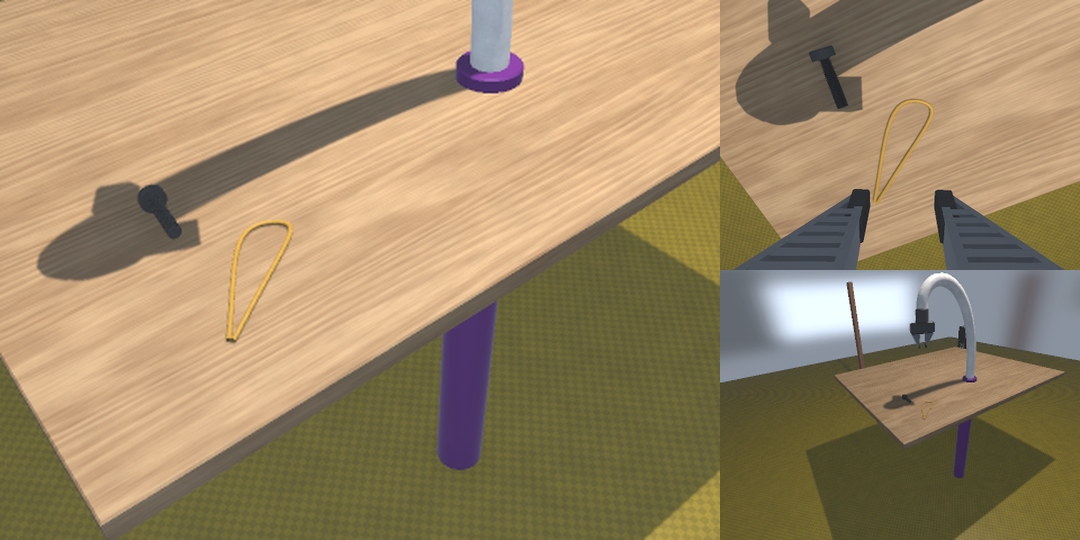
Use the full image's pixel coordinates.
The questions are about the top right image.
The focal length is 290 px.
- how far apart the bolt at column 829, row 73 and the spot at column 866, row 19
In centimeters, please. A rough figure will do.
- It comes to 8 cm.
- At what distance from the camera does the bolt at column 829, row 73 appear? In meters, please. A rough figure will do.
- Its depth is about 0.35 m.
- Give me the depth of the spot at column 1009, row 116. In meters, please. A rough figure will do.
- Depth: 0.39 m.
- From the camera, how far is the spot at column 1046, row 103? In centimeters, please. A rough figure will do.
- I'd estimate 39 cm.
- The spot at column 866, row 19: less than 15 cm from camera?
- Nope.
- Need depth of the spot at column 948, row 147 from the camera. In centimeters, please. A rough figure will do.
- 41 cm.
